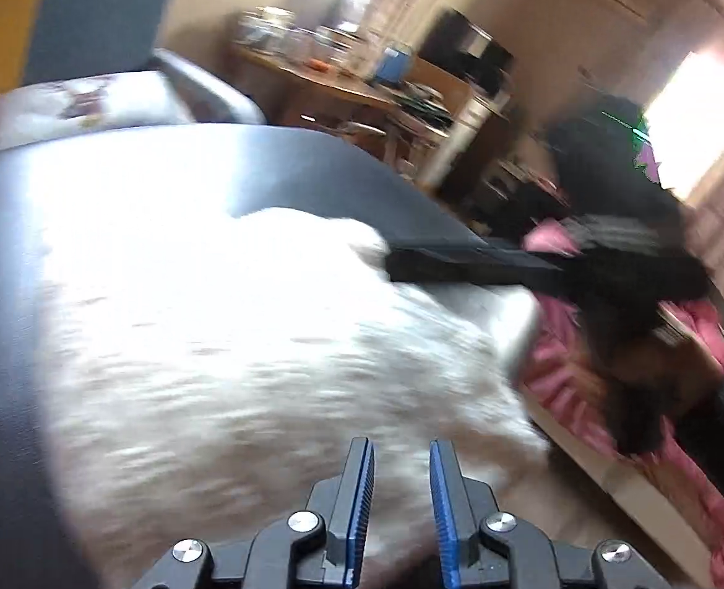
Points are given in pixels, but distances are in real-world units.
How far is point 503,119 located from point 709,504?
8.973ft

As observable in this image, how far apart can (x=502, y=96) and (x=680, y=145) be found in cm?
141.8

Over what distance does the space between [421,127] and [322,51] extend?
2.120 feet

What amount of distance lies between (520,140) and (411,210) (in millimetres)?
2418

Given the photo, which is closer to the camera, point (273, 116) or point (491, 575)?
point (491, 575)

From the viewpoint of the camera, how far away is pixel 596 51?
81.53 inches

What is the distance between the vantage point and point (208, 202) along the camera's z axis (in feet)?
1.310

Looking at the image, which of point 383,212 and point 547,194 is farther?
point 547,194

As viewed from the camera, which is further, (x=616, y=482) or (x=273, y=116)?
(x=273, y=116)

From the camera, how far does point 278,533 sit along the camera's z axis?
2.77 inches

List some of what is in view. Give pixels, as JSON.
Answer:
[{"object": "white knitted sweater", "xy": [260, 360]}, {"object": "cluttered desk", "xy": [341, 82]}]

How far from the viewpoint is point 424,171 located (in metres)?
2.249

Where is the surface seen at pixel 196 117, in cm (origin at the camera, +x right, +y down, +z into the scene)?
(-39.6, -42.6, 77.2)

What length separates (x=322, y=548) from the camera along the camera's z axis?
7.1cm

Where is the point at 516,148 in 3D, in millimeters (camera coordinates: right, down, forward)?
(1131, -1147, 2580)

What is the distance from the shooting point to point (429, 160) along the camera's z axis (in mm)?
2168

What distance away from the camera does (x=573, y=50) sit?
7.108 ft

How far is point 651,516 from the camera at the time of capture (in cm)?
90.2
